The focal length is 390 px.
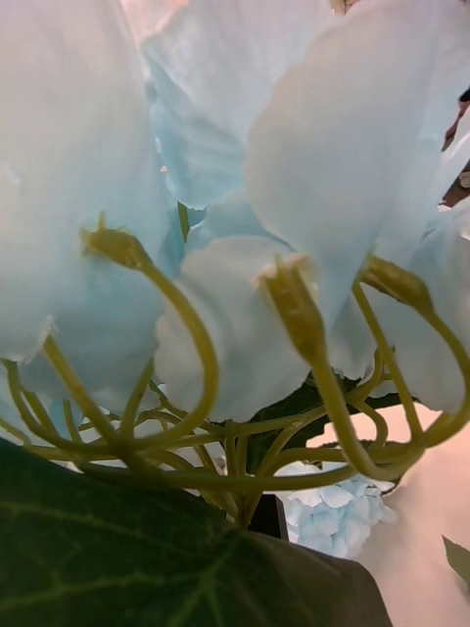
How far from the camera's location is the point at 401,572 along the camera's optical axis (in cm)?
34.1

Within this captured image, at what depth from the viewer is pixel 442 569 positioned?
0.326 meters

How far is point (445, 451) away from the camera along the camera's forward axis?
1.260ft

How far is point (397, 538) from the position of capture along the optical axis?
36.2 cm

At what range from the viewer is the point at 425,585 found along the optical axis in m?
0.326

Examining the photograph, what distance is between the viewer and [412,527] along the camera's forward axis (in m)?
0.359

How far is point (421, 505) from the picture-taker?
0.366 meters

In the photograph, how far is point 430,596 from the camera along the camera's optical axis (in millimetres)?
319

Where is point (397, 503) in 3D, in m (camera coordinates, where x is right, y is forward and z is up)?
(0.167, 0.381, -0.188)

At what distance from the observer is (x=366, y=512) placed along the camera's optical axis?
1.255 ft
